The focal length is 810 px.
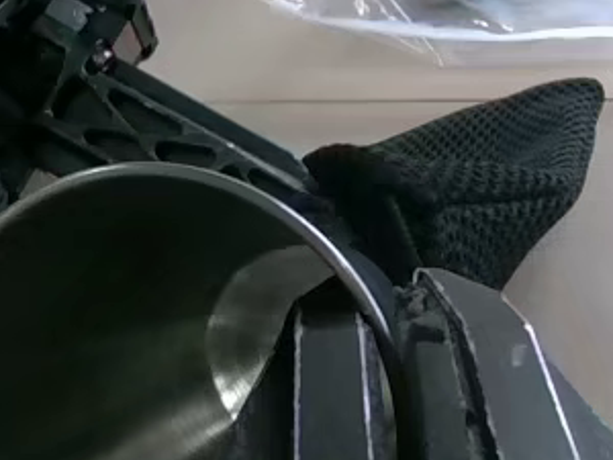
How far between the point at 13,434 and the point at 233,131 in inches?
3.20

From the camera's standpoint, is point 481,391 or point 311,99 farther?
point 311,99

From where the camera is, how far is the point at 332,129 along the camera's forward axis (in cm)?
34.2

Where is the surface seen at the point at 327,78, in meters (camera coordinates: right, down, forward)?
(0.010, -0.072, 0.381)

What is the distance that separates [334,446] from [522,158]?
7.39 inches

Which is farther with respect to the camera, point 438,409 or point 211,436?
point 211,436

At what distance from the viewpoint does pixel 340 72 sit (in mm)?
383

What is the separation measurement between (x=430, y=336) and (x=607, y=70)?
0.841ft

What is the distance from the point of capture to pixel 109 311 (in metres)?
0.12

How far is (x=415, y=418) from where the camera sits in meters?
0.07

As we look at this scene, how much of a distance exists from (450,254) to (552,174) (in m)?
0.06

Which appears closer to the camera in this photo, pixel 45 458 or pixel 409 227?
pixel 45 458

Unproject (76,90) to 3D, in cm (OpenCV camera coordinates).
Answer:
(-4.7, -2.9, 16.5)

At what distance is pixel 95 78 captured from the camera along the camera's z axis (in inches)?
6.44

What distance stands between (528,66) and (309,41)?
5.28 inches

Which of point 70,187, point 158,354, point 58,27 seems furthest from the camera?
point 58,27

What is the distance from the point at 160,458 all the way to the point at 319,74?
0.939 feet

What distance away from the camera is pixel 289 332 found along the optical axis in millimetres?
77

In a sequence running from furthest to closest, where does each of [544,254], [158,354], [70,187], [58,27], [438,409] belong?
[544,254]
[58,27]
[158,354]
[70,187]
[438,409]

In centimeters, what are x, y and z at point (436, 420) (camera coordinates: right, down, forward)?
(1.1, 1.6, 6.8)

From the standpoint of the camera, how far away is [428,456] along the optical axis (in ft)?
0.21

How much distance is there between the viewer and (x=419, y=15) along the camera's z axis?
0.36 metres

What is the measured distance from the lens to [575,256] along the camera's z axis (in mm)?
229
